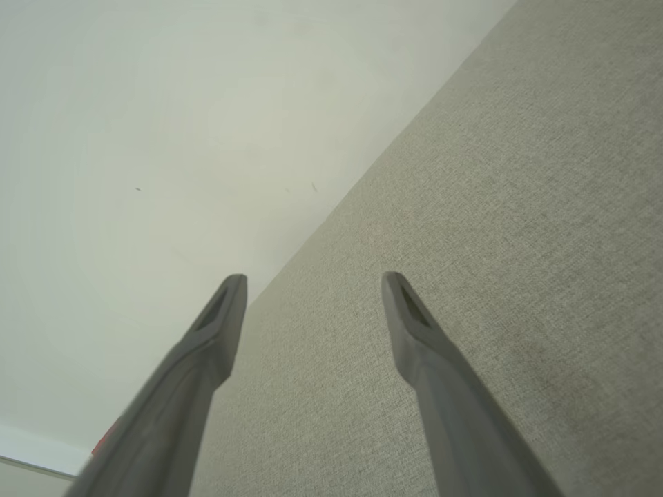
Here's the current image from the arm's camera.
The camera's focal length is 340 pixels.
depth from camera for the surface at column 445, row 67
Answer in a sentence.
The camera depth at the surface at column 445, row 67 is 20.9 inches.
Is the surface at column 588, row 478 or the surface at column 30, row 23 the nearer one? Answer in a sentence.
Of the surface at column 588, row 478 and the surface at column 30, row 23, the shallower in depth is the surface at column 588, row 478.
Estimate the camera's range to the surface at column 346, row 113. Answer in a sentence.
Looking through the camera, the surface at column 346, row 113 is about 22.0 inches away.
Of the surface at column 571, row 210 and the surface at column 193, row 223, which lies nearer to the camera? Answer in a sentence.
When the surface at column 571, row 210 and the surface at column 193, row 223 are compared by distance to the camera, the closer is the surface at column 571, row 210.
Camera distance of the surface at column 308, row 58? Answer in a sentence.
Along the camera's viewing axis, the surface at column 308, row 58 is 20.4 inches out.
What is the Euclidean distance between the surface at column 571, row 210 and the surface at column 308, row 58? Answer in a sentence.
Measured point to point, the surface at column 571, row 210 and the surface at column 308, row 58 are 18.1 inches apart.
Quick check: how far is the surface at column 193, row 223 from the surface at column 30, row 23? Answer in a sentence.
The distance of the surface at column 193, row 223 from the surface at column 30, row 23 is about 14.3 inches.
